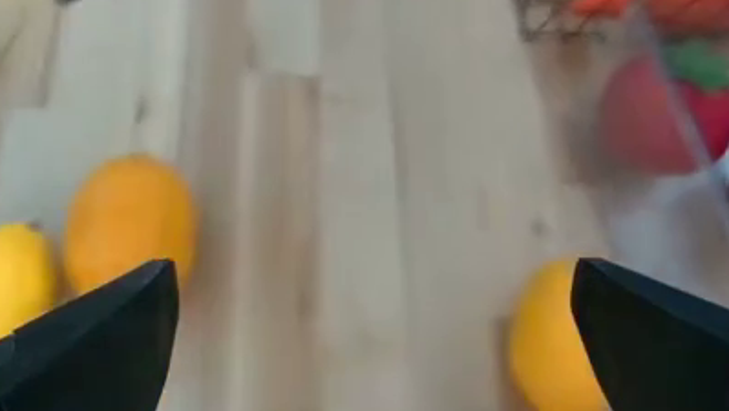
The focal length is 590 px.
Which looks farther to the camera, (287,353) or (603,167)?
(603,167)

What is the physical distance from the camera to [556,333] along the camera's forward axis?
10.56 inches

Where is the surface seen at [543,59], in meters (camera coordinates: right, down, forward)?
(0.113, -0.093, 0.381)

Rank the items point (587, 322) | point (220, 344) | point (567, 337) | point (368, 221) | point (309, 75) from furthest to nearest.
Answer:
point (309, 75), point (368, 221), point (220, 344), point (567, 337), point (587, 322)

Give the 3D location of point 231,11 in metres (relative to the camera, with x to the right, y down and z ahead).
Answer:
(-0.084, -0.121, 0.361)

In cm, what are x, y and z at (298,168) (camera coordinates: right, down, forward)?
(-3.7, -2.0, 32.8)

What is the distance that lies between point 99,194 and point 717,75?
30.4 centimetres

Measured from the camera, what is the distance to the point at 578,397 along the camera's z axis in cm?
26.4

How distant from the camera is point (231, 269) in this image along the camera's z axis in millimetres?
301

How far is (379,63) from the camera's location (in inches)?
14.26

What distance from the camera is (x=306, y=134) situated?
33.6 cm

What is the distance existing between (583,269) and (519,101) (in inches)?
10.76

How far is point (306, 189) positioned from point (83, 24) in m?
0.171

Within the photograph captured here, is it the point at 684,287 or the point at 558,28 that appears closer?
the point at 684,287

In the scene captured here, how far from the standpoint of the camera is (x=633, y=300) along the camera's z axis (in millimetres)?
92

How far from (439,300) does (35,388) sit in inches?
10.31

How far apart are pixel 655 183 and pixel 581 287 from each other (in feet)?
0.926

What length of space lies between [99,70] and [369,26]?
16.6 cm

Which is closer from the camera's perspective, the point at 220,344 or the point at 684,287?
the point at 220,344

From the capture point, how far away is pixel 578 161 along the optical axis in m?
0.356

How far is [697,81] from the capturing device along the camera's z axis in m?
0.305

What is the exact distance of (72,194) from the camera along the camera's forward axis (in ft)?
0.992

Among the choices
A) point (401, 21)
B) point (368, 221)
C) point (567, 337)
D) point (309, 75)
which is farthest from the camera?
point (401, 21)
